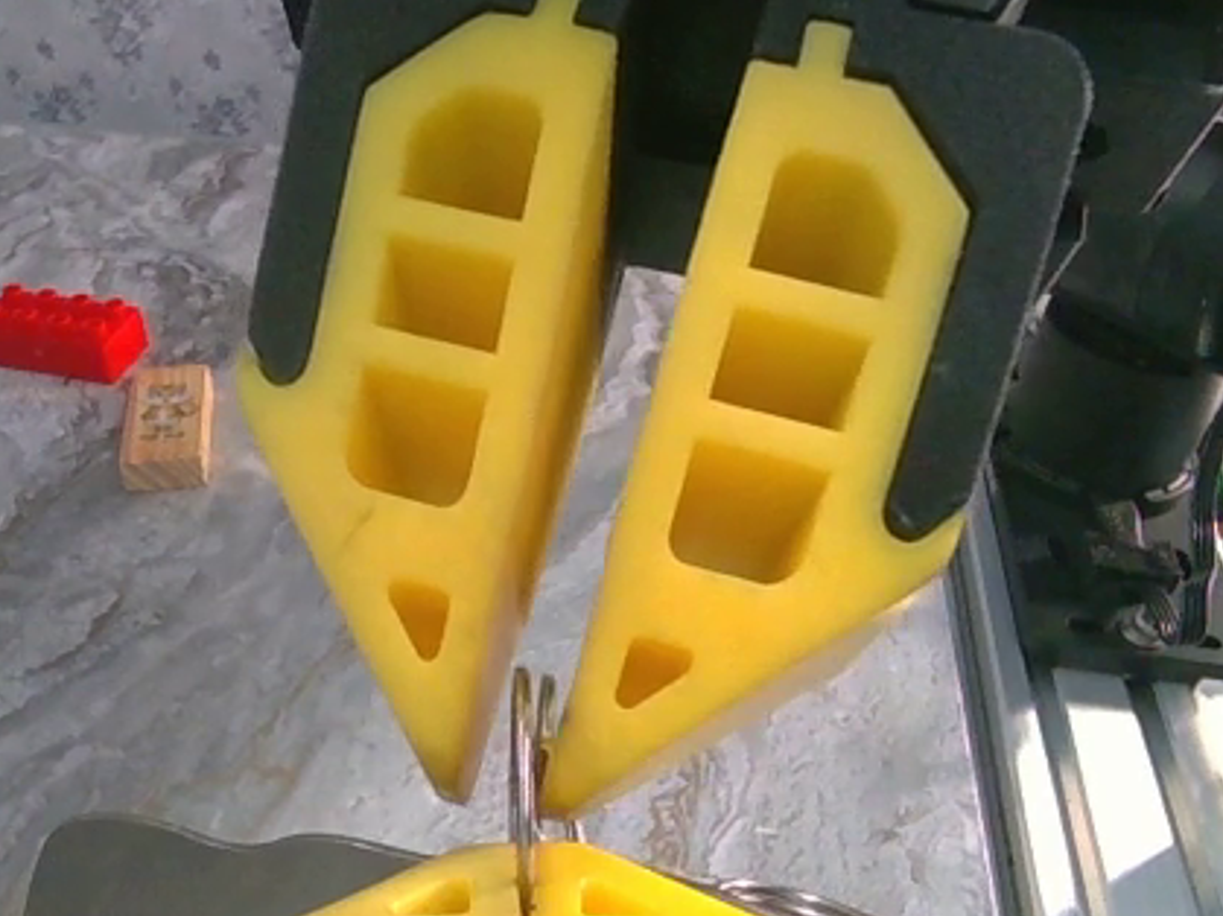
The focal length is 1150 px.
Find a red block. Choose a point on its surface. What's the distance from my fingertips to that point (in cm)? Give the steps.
Where the fingertips would meet: pixel (517, 913), depth ≈ 9.3 cm
Red block: pixel (83, 336), depth ≈ 46.2 cm
Ahead = object depth - fingertip depth = 46.2 - 9.3 = 36.9 cm
Right of the fingertips ≈ -17.1 cm
Down from the fingertips ≈ -9.4 cm
Total distance = √(ahead² + right² + down²) = √(36.9² + (-17.1)² + (-9.4)²) = 41.7 cm
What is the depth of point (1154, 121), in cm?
11.6
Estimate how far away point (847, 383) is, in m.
0.09
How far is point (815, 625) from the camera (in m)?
0.09
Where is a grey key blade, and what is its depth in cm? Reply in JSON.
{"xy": [132, 897], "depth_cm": 29.2}
